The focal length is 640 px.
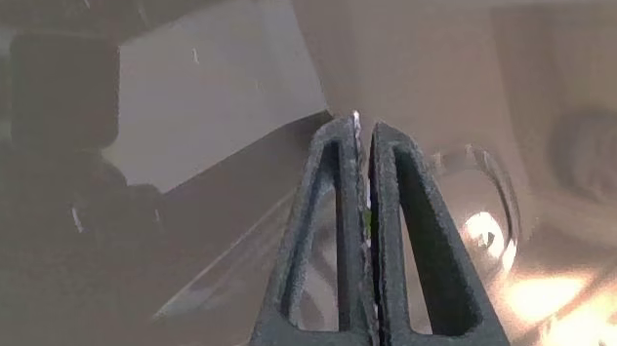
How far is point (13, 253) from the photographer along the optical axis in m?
0.154

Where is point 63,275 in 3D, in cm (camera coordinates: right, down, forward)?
(-6.1, 2.5, 15.7)

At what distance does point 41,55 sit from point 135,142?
0.030 meters

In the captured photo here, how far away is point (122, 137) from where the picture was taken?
0.153m

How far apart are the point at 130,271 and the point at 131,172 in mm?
25

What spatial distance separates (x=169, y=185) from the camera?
6.17 inches

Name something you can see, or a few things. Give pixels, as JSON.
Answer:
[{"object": "glossy lid", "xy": [216, 56]}]

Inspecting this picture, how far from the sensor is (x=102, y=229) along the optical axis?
157 millimetres

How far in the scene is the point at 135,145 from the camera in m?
0.154

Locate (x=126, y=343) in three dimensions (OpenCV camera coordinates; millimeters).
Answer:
(-45, 42, 156)

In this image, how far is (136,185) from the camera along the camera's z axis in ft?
0.511

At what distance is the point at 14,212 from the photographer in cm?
15.3

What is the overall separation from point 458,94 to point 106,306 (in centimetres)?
10.9

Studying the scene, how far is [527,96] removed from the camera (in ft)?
0.613
